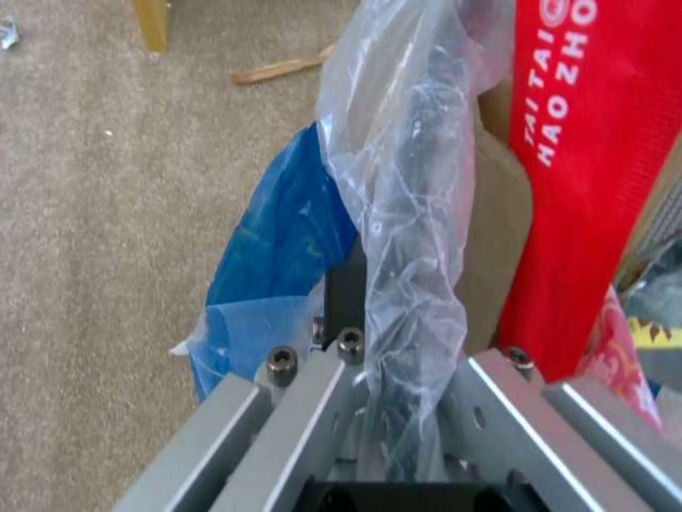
> Of the spot at (271, 420) and the spot at (96, 265), which one is farther from the camera?
a) the spot at (271, 420) b) the spot at (96, 265)
b
> Which is the far one, the spot at (530, 96) or the spot at (156, 188)?
a) the spot at (530, 96) b) the spot at (156, 188)
b
> How much further from the lens than the spot at (602, 125) is the spot at (336, 107)?
a) 2.3cm b) 6.1cm c) 3.8cm d) 1.4cm
b
> Where along the depth axis is the spot at (138, 299), counting from the camera?
a) 38.3cm b) 68.3cm
a
> Please compute the straight-line distance between the spot at (156, 188) and the spot at (602, 125).
a) 44.9cm b) 4.7cm c) 21.2cm d) 10.0cm
a
